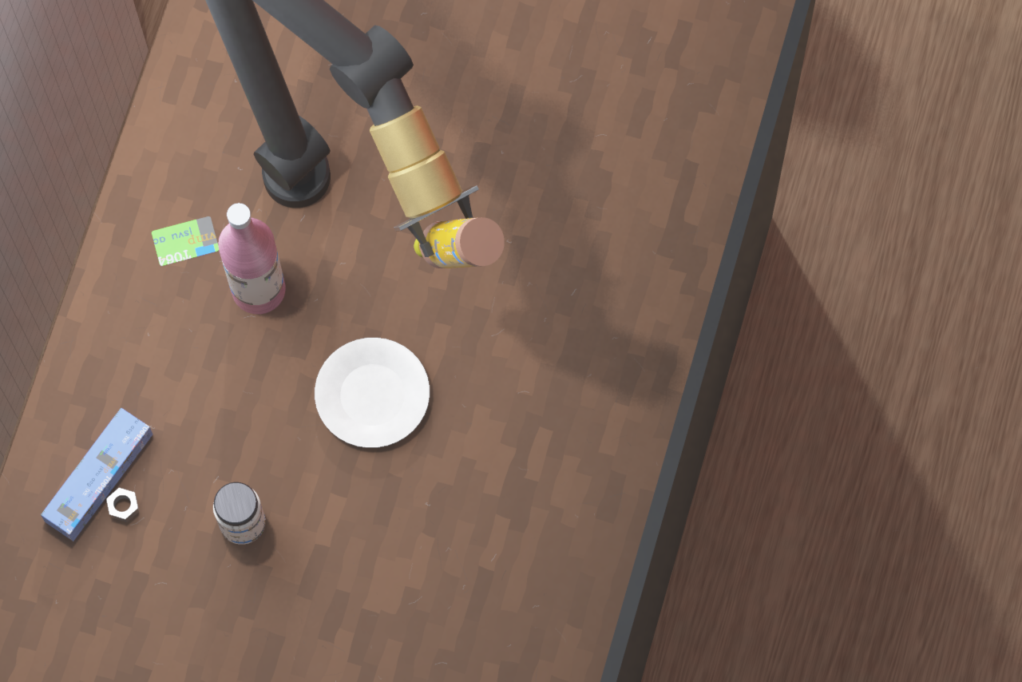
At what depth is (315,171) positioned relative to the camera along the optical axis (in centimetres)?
440.4

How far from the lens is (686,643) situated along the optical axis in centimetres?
516.6

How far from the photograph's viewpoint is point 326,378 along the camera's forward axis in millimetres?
4331

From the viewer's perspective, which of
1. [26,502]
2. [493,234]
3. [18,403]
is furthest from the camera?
[18,403]

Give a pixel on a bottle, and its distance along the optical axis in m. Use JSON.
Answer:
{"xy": [463, 243], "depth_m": 3.932}

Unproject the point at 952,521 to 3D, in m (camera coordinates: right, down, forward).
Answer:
(0.740, 0.303, 5.226)

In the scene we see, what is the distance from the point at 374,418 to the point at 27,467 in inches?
19.05

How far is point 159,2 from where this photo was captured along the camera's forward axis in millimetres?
5534

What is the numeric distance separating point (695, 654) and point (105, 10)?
4.723 ft

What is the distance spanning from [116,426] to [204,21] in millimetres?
629

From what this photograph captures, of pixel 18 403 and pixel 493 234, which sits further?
pixel 18 403

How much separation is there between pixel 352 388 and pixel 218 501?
27.5 centimetres

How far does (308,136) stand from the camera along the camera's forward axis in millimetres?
4317

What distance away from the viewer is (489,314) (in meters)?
4.372

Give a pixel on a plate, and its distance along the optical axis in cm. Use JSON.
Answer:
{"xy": [372, 392], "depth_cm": 433.4}

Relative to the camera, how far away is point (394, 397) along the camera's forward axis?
4.332 meters

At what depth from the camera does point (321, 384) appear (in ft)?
14.197

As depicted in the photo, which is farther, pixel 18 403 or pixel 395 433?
pixel 18 403

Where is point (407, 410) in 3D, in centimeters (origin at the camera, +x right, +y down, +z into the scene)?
(-14.3, 9.7, 432.0)
